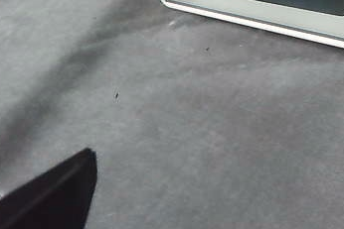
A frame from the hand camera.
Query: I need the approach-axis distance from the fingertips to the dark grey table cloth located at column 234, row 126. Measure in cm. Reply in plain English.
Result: The approach depth from the fingertips to the dark grey table cloth located at column 234, row 126 is about 29.3 centimeters.
